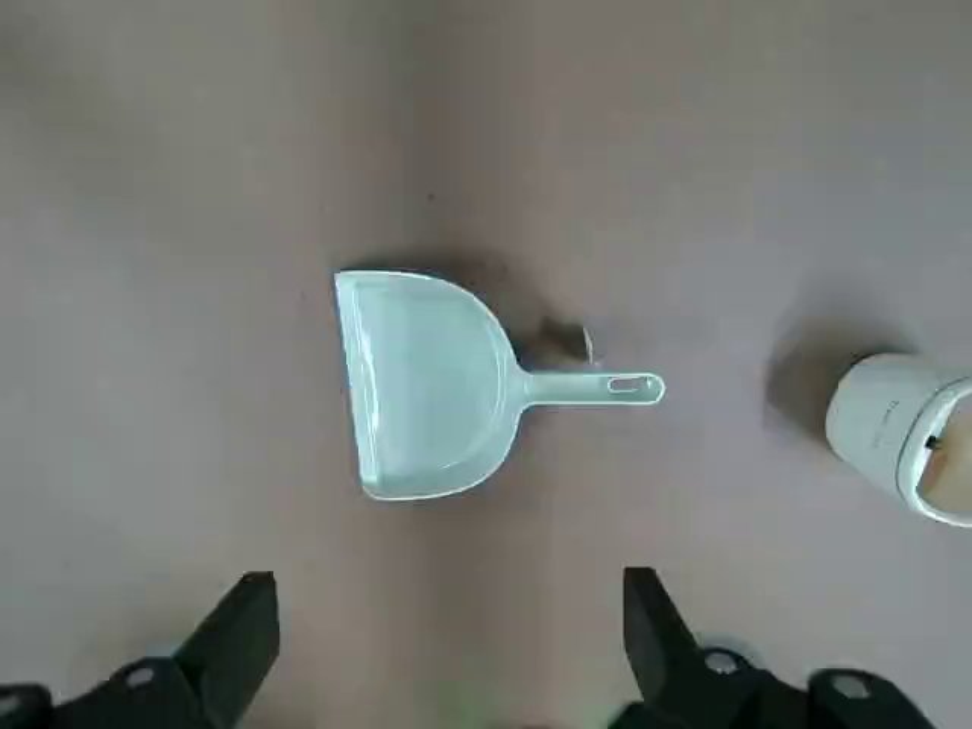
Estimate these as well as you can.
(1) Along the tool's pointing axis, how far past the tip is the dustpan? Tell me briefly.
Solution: Still 43.9 centimeters.
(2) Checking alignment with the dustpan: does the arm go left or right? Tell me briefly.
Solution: Left, judging by the image.
